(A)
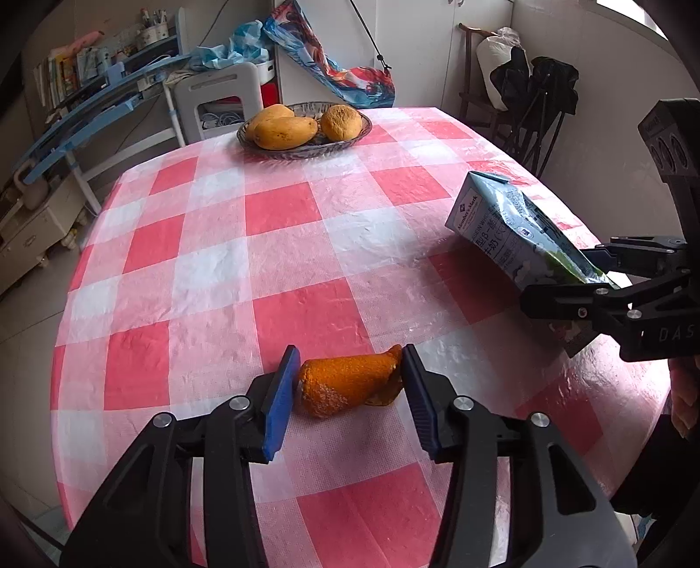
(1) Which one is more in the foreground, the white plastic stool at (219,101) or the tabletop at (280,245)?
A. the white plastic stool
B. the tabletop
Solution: B
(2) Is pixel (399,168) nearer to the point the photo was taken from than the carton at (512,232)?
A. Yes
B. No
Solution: B
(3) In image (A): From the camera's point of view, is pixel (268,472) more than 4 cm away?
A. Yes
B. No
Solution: A
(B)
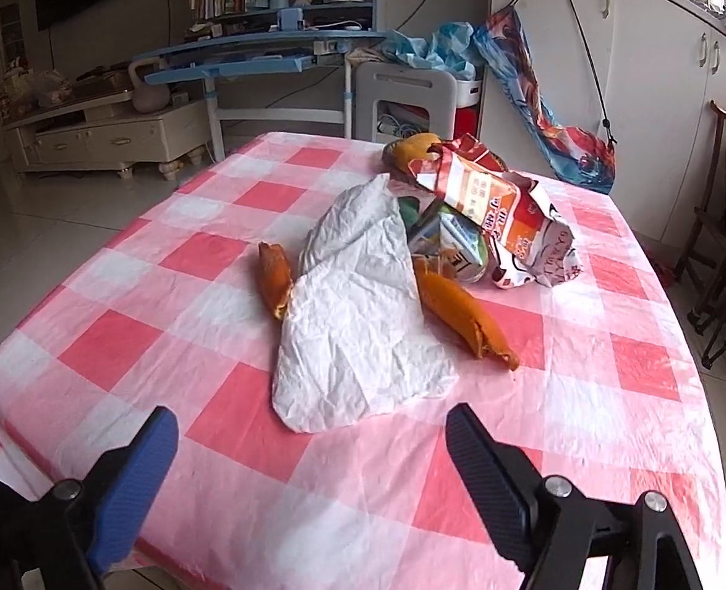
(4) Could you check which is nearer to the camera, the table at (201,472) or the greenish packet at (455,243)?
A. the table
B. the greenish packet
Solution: A
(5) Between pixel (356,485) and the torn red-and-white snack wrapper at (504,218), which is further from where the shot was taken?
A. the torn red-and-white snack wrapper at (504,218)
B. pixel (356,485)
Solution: A
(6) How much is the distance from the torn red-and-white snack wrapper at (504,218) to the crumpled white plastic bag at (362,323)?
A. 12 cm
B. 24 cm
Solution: A
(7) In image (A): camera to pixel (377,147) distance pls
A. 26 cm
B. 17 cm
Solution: A
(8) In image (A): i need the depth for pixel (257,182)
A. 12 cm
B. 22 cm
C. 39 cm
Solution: B
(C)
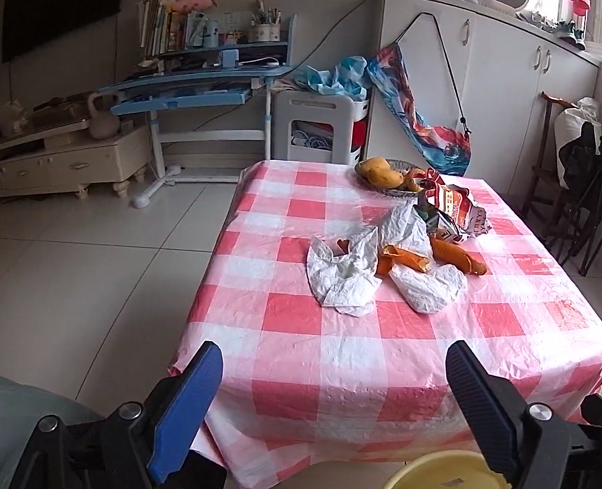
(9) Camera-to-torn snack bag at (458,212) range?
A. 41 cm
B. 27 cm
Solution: A
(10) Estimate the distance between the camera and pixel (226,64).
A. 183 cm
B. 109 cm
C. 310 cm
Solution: B
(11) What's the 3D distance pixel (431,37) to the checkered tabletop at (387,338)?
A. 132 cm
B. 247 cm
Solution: A
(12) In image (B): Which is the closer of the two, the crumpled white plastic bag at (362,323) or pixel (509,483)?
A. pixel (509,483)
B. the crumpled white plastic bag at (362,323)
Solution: A
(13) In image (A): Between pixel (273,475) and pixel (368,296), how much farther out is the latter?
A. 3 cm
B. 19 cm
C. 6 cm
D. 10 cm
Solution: C
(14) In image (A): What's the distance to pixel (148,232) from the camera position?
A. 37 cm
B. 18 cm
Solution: B
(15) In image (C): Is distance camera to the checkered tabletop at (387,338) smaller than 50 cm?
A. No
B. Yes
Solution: B
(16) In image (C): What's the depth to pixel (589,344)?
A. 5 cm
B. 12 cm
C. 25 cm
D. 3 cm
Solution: C
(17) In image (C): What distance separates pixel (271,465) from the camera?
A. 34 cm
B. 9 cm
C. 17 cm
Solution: A
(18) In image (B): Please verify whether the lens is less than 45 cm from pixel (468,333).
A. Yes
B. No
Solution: A
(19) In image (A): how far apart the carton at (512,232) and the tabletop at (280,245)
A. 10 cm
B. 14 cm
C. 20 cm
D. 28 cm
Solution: B
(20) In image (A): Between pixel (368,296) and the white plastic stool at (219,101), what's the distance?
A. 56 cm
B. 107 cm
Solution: B
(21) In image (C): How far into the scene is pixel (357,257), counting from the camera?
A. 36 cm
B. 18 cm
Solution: A
